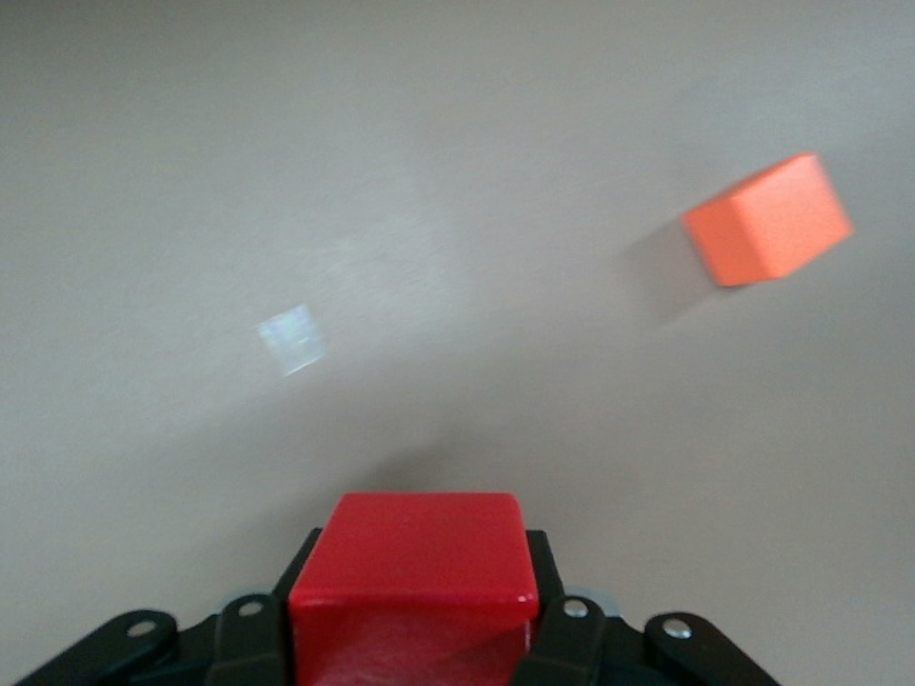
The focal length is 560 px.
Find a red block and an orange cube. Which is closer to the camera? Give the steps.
Red block: at (415, 592), depth: about 11.8 cm
Orange cube: at (777, 220), depth: about 28.6 cm
Comparison: 11.8 < 28.6
Answer: red block
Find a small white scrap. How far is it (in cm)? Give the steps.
Location: (290, 336)
Endpoints: (280, 314), (305, 366)
Apparent size = sqrt((305 - 280)^2 + (366 - 314)^2) = 58 px
Real size: about 3.0 cm
Distance from the camera = focal length * real size / apparent size = 560 * 3.0 / 58 = 29.0 cm
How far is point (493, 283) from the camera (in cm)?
30.9
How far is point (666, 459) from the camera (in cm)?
32.7
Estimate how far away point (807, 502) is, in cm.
34.2
